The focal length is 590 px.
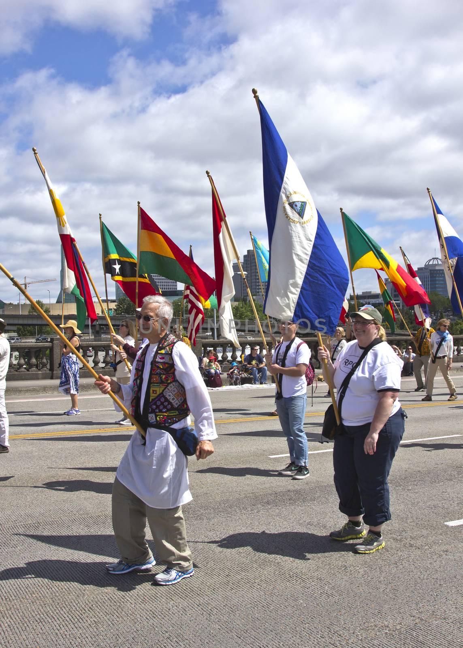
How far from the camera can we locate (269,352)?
7.70 meters

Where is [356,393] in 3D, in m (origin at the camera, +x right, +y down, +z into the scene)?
(0.96, 0.53, 4.53)

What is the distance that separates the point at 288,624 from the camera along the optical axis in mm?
3426

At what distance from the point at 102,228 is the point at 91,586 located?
34.8ft

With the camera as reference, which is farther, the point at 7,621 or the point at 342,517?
the point at 342,517

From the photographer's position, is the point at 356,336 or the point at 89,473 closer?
the point at 356,336

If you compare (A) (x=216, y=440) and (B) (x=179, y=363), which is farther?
(A) (x=216, y=440)

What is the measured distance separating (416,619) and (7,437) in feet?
20.8

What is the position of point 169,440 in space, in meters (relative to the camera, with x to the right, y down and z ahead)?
(-0.41, 0.77, 3.92)

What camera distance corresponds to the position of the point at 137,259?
12086mm

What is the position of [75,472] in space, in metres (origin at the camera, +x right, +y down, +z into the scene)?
(-1.91, 1.82, 7.25)

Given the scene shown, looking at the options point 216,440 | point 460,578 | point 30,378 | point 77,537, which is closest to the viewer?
point 460,578

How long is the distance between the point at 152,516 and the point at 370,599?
149 centimetres

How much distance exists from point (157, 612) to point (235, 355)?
59.0ft

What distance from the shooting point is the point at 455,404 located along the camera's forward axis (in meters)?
14.0

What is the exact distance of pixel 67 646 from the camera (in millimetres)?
3172

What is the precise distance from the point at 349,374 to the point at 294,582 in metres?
1.56

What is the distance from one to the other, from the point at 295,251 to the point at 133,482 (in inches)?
163

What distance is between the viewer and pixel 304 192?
25.0 ft

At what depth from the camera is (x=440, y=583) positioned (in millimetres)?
3973

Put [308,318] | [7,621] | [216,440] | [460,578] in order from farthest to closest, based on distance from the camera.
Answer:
[216,440] > [308,318] > [460,578] > [7,621]

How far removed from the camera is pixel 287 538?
486 cm

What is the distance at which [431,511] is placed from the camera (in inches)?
218
